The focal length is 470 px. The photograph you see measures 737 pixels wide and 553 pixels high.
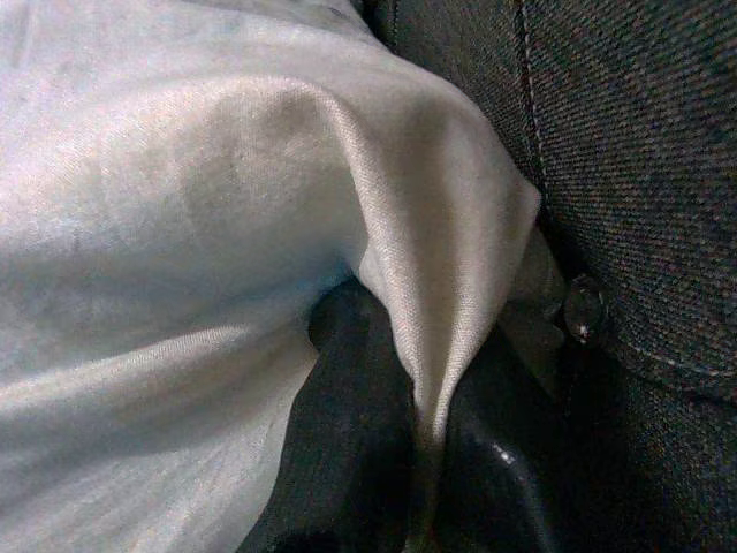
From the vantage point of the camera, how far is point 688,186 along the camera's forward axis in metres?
0.061

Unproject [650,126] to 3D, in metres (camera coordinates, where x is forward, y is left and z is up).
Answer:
(0.064, -0.039, 0.020)

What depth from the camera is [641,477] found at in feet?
0.272

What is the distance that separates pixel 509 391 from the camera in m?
0.061

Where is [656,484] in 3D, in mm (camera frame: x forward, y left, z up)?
(80, -49, -36)

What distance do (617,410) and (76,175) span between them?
98 mm

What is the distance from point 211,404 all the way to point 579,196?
0.255 feet

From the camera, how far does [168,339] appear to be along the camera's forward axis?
8.4cm

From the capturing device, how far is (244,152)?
0.066 meters

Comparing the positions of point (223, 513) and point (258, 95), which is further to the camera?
point (223, 513)

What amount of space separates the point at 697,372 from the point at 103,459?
0.337 feet

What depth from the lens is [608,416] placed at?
89 millimetres

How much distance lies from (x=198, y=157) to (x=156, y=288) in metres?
0.025

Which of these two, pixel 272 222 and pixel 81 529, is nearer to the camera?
pixel 272 222

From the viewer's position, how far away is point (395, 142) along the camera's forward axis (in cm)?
6.4

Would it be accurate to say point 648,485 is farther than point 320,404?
Yes

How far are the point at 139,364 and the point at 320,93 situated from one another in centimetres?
5.5

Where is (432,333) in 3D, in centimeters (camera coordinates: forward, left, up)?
(6.4, -0.9, -0.8)

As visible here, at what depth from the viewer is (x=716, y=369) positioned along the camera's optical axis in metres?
0.064

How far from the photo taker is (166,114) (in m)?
0.066
